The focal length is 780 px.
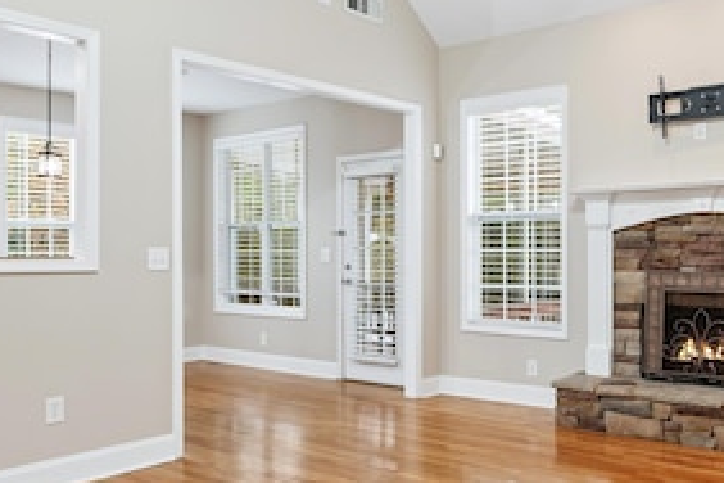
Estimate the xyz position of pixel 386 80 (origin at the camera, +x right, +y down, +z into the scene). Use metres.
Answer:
(0.22, -1.25, 6.12)

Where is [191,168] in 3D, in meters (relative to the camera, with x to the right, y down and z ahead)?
(-1.87, -0.82, 9.13)

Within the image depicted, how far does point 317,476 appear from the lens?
4217mm

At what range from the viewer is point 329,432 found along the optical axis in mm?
5237

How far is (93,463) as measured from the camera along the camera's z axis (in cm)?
434

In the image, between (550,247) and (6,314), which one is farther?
(550,247)

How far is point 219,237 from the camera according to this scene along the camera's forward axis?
891 centimetres

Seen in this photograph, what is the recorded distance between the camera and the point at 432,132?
657 cm

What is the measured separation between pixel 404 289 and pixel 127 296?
2604mm

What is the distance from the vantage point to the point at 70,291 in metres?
4.30

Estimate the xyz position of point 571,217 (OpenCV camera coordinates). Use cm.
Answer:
(162, -19, 579)

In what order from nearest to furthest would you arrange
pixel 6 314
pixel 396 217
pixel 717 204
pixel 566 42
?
1. pixel 6 314
2. pixel 717 204
3. pixel 566 42
4. pixel 396 217

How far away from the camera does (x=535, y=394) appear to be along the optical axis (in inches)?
234

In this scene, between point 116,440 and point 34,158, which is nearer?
point 116,440

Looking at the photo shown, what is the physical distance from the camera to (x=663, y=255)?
520 centimetres

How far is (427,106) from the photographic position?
6.51 meters

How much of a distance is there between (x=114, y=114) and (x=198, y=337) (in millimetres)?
4907

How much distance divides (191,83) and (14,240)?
2218mm

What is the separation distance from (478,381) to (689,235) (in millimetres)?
2147

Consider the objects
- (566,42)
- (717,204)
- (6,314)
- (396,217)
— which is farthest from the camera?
(396,217)

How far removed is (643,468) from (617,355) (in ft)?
4.49

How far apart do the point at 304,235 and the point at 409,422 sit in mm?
2944

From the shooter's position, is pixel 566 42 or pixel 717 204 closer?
pixel 717 204
